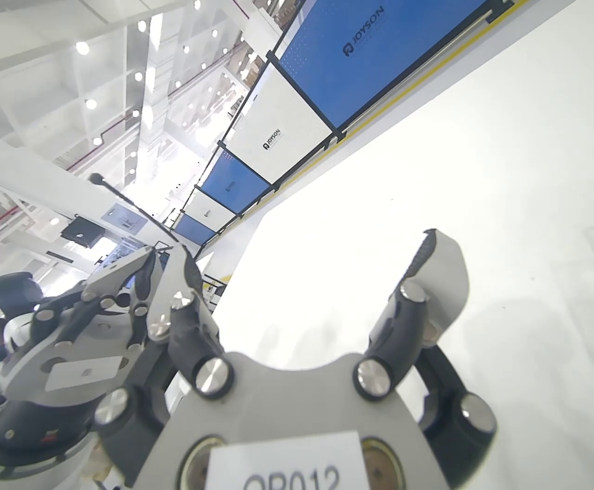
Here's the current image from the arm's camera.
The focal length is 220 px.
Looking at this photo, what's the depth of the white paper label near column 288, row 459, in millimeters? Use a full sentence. The estimated depth of the white paper label near column 288, row 459 from the camera is 44mm.
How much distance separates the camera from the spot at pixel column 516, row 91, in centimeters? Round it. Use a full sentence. Looking through the camera, the spot at pixel column 516, row 91 is about 25cm away.
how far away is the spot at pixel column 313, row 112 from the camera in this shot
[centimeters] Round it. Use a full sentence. In this image, the depth of the spot at pixel column 313, row 112 is roughly 229cm.
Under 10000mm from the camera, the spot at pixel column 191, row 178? yes
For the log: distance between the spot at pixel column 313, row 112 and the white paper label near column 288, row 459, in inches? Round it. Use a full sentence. The distance of the spot at pixel column 313, row 112 from the white paper label near column 288, row 459 is about 104in.
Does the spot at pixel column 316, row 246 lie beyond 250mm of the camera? yes
